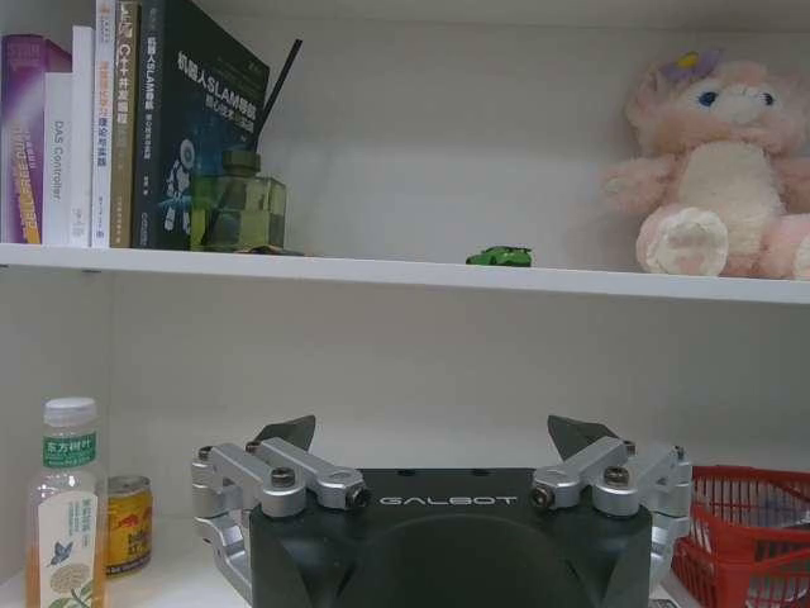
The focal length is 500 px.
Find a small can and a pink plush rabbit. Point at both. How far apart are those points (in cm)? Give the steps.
Small can: at (128, 537), depth ≈ 52.9 cm
Pink plush rabbit: at (722, 126), depth ≈ 51.3 cm
Difference in the image plane ≈ 75.8 cm
Depth difference = 52.9 - 51.3 = 1.6 cm
Distance = √(difference in the image plane² + depth difference²) = √(75.8² + 1.6²) = 75.8 cm
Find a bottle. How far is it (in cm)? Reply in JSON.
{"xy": [66, 544], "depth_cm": 44.0}
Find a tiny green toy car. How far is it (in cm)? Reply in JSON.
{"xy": [496, 256], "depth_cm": 46.9}
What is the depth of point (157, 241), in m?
0.48
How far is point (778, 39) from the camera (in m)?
0.61
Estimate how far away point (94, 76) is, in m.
0.47
